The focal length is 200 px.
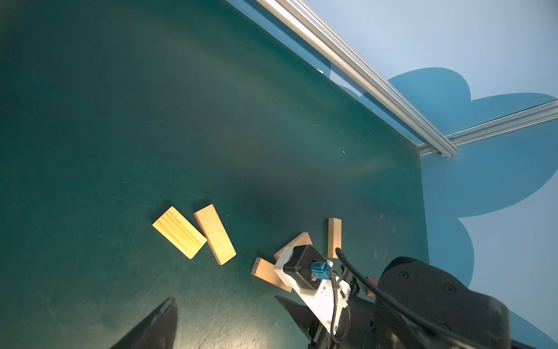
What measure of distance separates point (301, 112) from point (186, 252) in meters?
0.329

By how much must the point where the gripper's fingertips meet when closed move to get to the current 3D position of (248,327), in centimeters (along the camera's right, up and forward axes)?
(-3.7, -13.1, 19.1)

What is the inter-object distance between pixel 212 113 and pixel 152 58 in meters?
0.095

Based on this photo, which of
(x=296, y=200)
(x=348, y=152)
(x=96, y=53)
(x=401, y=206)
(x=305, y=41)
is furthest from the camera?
(x=401, y=206)

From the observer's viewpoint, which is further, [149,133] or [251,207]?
[251,207]

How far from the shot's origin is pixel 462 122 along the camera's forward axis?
2.055ft

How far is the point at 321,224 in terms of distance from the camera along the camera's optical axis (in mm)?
400

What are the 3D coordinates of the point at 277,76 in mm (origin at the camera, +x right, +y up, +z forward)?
(5, 217, 387)

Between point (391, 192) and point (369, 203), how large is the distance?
0.132 meters

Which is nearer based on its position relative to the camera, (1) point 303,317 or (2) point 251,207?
(1) point 303,317

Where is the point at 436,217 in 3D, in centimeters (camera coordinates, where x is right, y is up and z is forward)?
(58.9, -7.8, 70.7)

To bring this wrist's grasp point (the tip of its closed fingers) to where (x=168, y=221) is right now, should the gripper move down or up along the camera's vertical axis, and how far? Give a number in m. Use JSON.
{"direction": "up", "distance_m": 0.020}

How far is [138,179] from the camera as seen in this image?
0.234m

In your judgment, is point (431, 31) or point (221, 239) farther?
point (431, 31)

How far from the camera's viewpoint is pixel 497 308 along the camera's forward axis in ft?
0.404

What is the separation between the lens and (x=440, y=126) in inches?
25.70

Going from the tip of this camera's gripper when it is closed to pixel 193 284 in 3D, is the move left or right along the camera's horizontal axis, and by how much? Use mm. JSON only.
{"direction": "left", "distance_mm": 104}

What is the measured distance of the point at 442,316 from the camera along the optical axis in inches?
5.05

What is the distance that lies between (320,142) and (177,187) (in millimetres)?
306

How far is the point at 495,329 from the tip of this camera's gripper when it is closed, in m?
0.137

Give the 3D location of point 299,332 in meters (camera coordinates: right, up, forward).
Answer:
(0.044, -0.221, 0.334)

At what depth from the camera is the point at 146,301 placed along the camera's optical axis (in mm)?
223

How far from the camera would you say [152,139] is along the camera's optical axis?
0.248 metres

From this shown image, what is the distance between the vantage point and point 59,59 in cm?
21.0

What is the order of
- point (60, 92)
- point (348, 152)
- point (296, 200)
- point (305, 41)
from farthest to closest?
point (348, 152) → point (305, 41) → point (296, 200) → point (60, 92)

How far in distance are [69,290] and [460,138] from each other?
1.013 metres

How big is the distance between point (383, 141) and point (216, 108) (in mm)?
520
